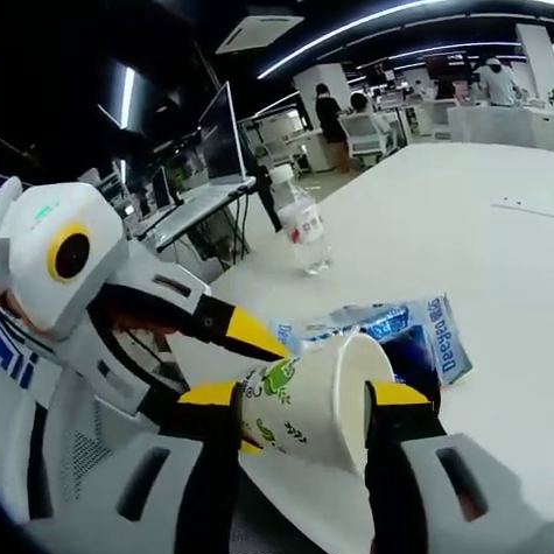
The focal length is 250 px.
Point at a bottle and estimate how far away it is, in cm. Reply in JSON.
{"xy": [296, 207], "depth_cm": 33.4}
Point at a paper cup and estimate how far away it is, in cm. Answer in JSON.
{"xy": [303, 408], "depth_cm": 8.8}
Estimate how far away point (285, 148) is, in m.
4.362
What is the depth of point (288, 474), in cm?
16.4
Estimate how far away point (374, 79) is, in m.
2.579
